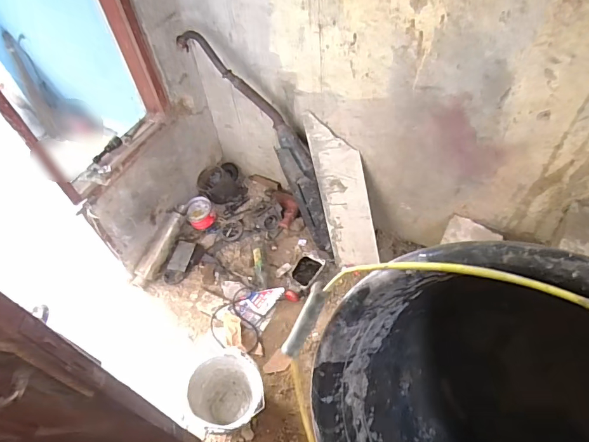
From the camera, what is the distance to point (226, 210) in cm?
191.2

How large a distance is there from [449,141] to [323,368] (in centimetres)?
111.1

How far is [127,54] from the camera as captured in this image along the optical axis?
134.4 cm

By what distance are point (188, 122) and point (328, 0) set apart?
0.80 m

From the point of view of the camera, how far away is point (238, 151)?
6.288 feet

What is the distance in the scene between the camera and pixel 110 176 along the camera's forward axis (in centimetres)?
141.7

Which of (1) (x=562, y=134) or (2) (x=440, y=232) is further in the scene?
(2) (x=440, y=232)

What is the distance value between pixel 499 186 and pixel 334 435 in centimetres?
119.1

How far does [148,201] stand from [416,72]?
111.7 centimetres

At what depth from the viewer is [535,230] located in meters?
1.38

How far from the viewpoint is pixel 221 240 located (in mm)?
1823

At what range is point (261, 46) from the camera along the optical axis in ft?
4.46

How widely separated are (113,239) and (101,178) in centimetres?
29.8

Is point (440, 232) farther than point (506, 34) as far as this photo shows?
Yes

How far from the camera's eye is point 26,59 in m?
2.18

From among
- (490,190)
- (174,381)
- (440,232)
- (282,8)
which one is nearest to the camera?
(282,8)

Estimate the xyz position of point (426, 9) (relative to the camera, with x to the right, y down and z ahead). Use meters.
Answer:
(0.331, -0.529, 1.015)

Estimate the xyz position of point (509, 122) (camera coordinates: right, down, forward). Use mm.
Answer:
(602, -276, 1135)

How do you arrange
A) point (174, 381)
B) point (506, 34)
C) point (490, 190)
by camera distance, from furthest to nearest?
1. point (174, 381)
2. point (490, 190)
3. point (506, 34)

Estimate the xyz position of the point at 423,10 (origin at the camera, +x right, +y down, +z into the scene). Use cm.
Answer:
(32.3, -52.9, 102.1)

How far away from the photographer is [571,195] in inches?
48.07

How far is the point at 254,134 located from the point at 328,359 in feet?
4.95

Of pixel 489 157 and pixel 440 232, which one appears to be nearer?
pixel 489 157
